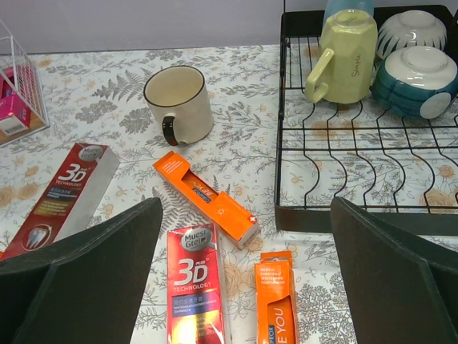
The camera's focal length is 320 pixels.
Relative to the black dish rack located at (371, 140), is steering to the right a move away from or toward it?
toward

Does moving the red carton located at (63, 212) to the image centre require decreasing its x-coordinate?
no

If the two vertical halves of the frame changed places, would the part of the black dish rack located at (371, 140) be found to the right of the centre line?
no

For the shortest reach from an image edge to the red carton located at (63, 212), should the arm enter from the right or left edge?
left

